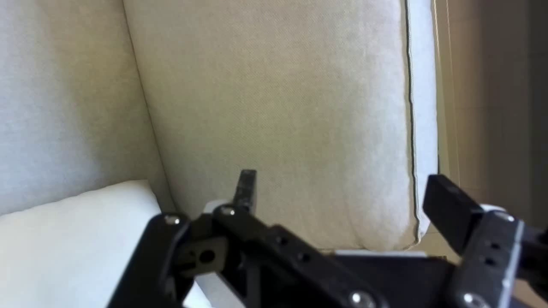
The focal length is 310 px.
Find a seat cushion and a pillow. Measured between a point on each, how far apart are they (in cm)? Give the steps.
Seat cushion: pixel (290, 81), depth ~ 40.3 cm
Pillow: pixel (69, 240), depth ~ 36.9 cm
Gap across the image ~ 32.4 cm
Depth gap = 40.3 - 36.9 = 3.4 cm
Distance = sqrt(gap across the image**2 + depth gap**2) = sqrt(32.4**2 + 3.4**2) = 32.6 cm
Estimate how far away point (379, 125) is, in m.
0.41
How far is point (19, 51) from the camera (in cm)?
45.3
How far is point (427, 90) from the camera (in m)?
0.42
